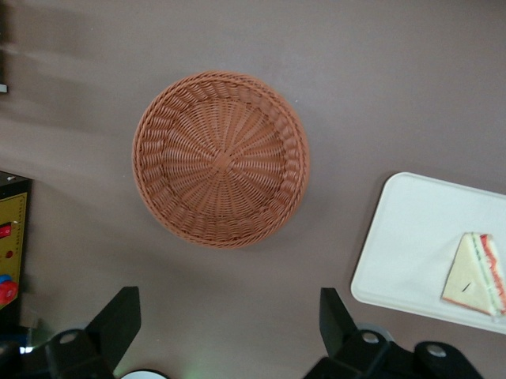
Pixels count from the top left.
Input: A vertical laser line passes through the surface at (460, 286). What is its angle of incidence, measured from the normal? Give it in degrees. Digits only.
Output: 0
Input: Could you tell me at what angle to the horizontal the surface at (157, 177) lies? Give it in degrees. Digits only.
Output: 53
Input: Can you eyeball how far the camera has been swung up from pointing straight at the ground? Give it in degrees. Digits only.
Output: 12
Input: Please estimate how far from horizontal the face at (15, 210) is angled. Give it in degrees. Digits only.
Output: 88
